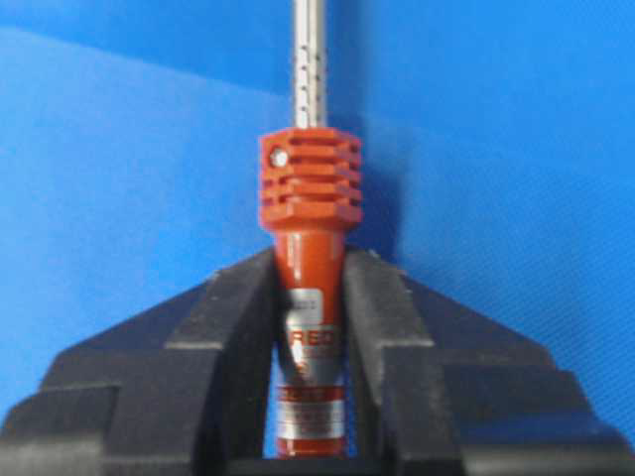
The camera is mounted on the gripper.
Query: The spot at [458, 315] closer than the spot at [248, 59]?
Result: yes
Query: Estimate the camera's range to the spot at [130, 187]. Answer in a sentence.
Result: In this image, the depth of the spot at [130, 187] is roughly 6.6 in.
Query: how far away is the spot at [176, 216] from the camera in this shot
Answer in a sentence.
Result: The distance from the camera to the spot at [176, 216] is 6.5 in.
